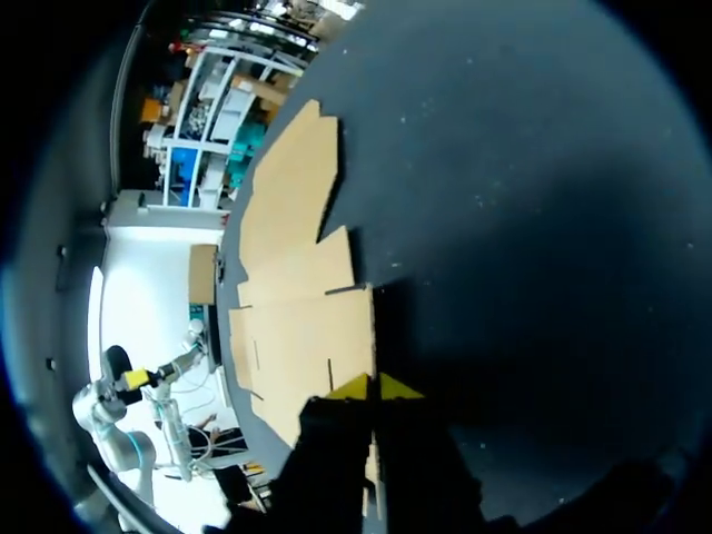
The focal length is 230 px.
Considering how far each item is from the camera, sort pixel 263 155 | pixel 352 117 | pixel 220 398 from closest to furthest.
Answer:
pixel 352 117 < pixel 263 155 < pixel 220 398

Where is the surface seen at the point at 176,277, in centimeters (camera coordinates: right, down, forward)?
(-274.5, -11.6, 239.6)

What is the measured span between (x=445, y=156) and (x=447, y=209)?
2.8cm

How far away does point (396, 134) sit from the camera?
0.382ft

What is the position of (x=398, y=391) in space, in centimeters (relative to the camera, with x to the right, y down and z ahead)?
(1.0, 4.2, 8.6)

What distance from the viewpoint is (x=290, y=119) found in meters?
0.254

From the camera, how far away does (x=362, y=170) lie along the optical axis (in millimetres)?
137

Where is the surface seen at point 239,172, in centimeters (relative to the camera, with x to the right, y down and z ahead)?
(-143.5, -121.7, 199.8)

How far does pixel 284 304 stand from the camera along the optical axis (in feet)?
0.691

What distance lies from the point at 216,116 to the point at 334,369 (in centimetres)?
287.8

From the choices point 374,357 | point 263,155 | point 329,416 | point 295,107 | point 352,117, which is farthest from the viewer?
point 263,155

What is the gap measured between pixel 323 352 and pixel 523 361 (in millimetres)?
130

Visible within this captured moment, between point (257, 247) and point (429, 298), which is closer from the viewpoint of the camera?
point (429, 298)

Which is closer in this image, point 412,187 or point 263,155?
point 412,187

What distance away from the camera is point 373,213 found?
12.9cm

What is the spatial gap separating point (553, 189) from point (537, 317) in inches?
1.88

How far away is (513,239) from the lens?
0.245ft

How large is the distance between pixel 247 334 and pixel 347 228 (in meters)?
0.264

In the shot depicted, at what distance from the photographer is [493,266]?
0.081 metres

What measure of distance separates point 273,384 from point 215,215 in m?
3.663

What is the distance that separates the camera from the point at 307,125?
20.1cm

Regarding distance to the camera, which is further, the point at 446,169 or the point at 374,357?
the point at 374,357

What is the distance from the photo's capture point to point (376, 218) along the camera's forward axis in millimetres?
128
